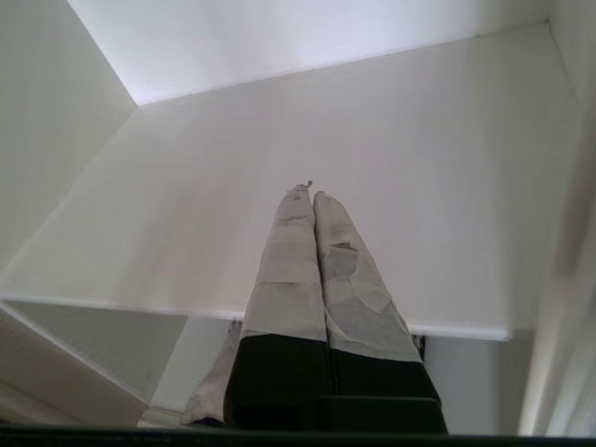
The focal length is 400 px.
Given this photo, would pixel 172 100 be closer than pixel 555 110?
No

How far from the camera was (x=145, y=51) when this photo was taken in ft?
2.387

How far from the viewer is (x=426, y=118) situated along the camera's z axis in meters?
0.470

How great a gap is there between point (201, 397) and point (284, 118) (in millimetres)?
551

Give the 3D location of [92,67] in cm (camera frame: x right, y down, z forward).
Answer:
(-38.6, -29.3, 72.2)

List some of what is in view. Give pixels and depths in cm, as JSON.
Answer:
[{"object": "cushion", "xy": [212, 391], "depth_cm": 75.2}]

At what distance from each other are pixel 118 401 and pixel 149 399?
8.5cm

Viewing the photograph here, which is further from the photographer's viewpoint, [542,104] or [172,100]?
[172,100]

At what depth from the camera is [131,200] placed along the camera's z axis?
0.556 metres

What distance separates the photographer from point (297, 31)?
0.643 meters

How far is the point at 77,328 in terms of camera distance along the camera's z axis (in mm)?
724

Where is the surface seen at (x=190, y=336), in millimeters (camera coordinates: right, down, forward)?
(-268, 281, 978)

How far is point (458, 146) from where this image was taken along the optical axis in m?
0.417

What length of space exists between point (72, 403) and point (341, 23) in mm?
822

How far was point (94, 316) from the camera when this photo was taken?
2.498 feet

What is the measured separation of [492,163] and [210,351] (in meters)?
0.764

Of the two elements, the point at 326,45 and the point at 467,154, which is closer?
the point at 467,154

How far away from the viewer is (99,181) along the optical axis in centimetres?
64.4
